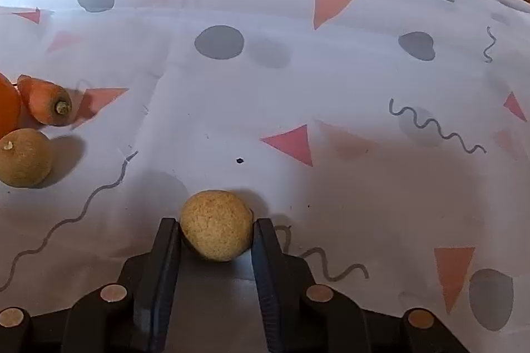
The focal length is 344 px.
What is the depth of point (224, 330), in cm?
10.2
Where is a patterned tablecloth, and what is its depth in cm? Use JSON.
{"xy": [390, 94], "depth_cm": 18.1}
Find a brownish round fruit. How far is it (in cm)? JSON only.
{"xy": [22, 156], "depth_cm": 12.4}
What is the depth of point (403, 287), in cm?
10.9
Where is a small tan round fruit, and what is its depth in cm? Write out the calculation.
Location: (216, 225)
Edge pixels: (194, 194), (242, 254)
Size in the image = sqrt((242 - 194)**2 + (254 - 194)**2) = 77 px
Real size ~ 2.6 cm
Depth = focal length * real size / size in the image = 344 * 2.6 / 77 = 11.6 cm
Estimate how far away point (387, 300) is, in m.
0.106
